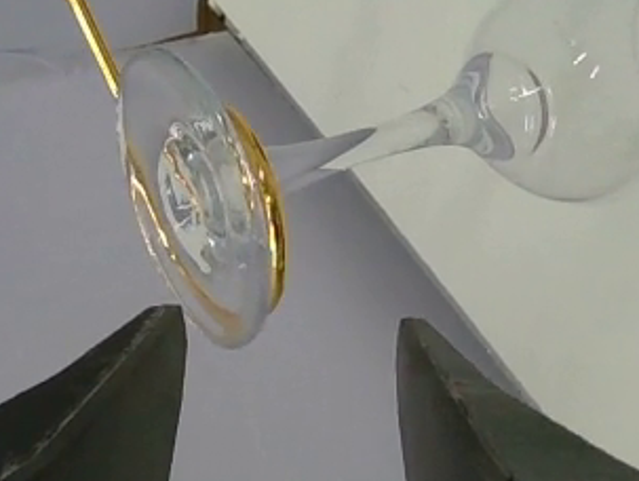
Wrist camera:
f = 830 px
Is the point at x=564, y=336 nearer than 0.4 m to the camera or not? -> No.
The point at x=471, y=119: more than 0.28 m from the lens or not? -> Yes.
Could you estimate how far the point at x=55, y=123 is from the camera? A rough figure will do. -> Approximately 0.66 m.
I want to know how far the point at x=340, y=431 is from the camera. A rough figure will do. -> Approximately 0.55 m.
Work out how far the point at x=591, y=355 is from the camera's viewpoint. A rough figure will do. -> Approximately 0.47 m.
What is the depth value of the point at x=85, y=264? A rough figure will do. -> Approximately 0.59 m.
